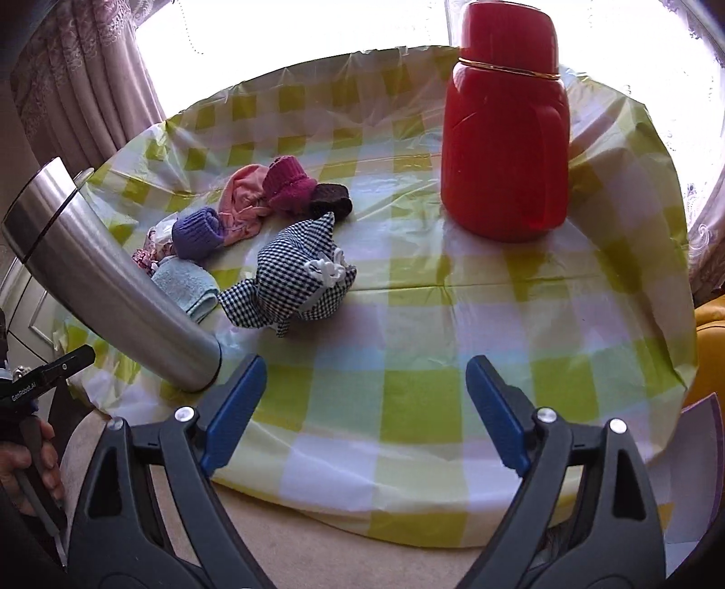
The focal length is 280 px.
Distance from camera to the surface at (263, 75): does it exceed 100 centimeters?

no

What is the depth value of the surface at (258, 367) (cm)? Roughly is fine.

10 centimeters

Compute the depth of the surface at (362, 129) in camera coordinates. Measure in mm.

464 millimeters

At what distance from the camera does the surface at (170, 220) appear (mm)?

365 millimeters

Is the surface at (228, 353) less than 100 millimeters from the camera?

no

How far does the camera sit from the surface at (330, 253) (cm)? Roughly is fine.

21 centimeters

